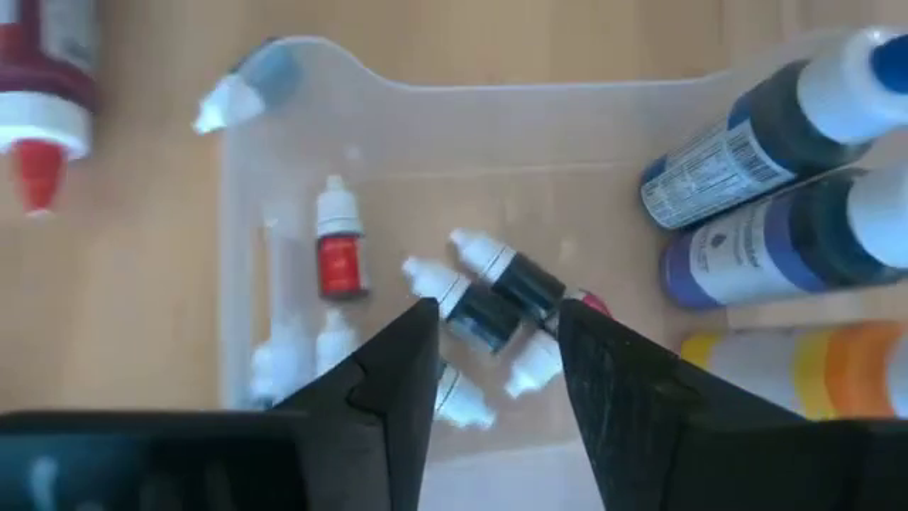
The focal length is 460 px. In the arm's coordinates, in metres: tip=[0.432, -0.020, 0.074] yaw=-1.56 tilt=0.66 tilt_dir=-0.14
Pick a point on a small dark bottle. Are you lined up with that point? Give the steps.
Small dark bottle: at (815, 240)
Going straight down, the gripper lands at: (457, 359)
Error right in the image ~ 0.093 m
Error up in the image ~ 0.029 m
Image right, in the arm's axes = (cos(yaw), sin(yaw)) = (cos(-1.56), sin(-1.56)) = (0.011, -1.000)
Image up, in the arm's axes = (-sin(yaw), cos(yaw)) = (1.000, 0.011)
Move = error right * image right + error up * image up = 0.093 * (0.011, -1.000) + 0.029 * (1.000, 0.011) = (0.030, -0.093) m
Target = tip + move = (0.432, -0.020) + (0.030, -0.093) = (0.462, -0.113) m
Length of the move = sqrt(0.030**2 + (-0.093)**2) = 0.098 m
Lined up (within 0.02 m)? 0.098 >= 0.02, so no
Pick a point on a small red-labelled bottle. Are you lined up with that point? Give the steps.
Small red-labelled bottle: at (48, 27)
Going straight down, the gripper lands at: (457, 359)
Error right in the image ~ -0.153 m
Error up in the image ~ 0.112 m
Image right, in the arm's axes = (cos(yaw), sin(yaw)) = (cos(-1.56), sin(-1.56)) = (0.011, -1.000)
Image up, in the arm's axes = (-sin(yaw), cos(yaw)) = (1.000, 0.011)
Move = error right * image right + error up * image up = -0.153 * (0.011, -1.000) + 0.112 * (1.000, 0.011) = (0.110, 0.154) m
Target = tip + move = (0.432, -0.020) + (0.110, 0.154) = (0.542, 0.134) m
Length of the move = sqrt(0.110**2 + 0.154**2) = 0.189 m
Lined up (within 0.02 m)? 0.189 >= 0.02, so no
